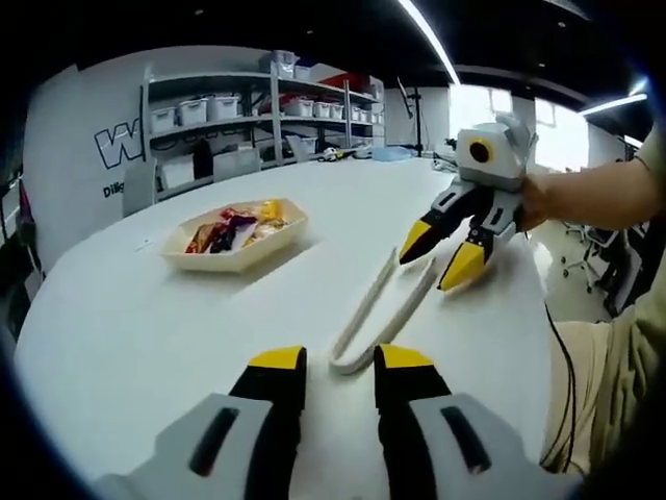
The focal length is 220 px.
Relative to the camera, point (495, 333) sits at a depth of 0.128 meters.
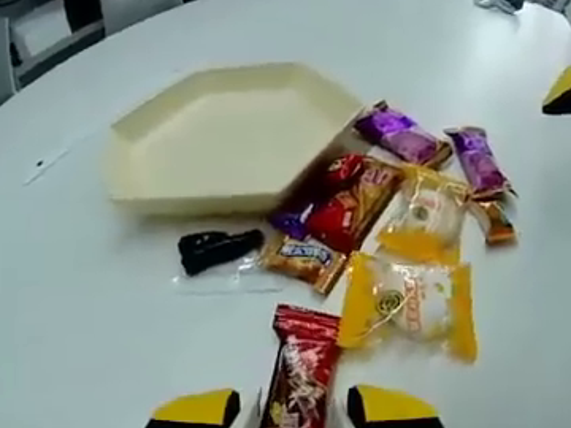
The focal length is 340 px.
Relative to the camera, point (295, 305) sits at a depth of 0.172 meters.
